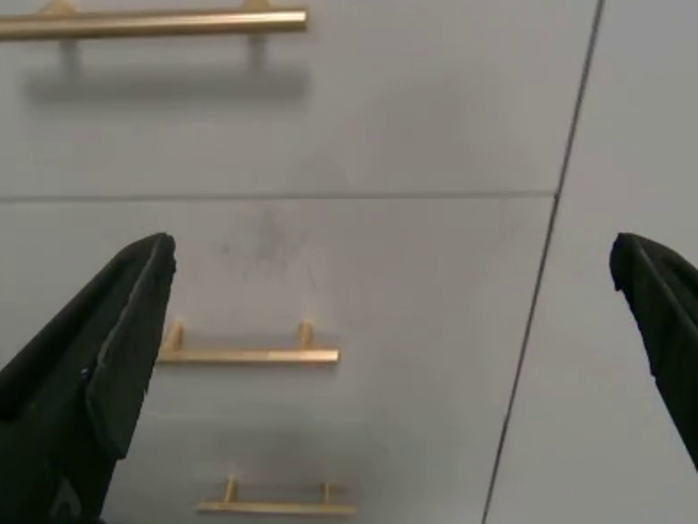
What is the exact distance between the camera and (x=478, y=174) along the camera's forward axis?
1.187 feet

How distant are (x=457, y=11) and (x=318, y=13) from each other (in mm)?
70

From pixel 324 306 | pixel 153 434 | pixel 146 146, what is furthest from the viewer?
pixel 153 434

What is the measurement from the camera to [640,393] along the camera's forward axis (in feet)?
1.659

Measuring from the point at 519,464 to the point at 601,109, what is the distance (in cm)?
40.9

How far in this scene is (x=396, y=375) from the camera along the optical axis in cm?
50.1

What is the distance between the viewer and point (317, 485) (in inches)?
25.46

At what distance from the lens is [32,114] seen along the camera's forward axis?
32.4cm

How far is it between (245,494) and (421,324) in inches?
13.98

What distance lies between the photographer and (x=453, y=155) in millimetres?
352

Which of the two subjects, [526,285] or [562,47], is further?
[526,285]

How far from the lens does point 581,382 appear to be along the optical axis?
1.630ft

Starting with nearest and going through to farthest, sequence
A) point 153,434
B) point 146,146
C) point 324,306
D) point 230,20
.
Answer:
point 230,20 < point 146,146 < point 324,306 < point 153,434

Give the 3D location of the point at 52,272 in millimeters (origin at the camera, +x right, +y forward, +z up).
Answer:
(-211, 410, -7)

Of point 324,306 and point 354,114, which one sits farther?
point 324,306

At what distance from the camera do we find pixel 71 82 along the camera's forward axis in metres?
0.312

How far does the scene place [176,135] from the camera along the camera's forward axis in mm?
338

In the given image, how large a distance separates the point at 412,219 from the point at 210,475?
0.417 meters

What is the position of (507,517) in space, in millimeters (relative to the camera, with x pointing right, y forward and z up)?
(188, 697, -308)

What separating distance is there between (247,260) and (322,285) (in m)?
0.057

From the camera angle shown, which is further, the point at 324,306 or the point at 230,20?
the point at 324,306

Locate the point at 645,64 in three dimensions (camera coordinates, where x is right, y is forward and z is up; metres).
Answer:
(0.161, 0.313, 0.108)
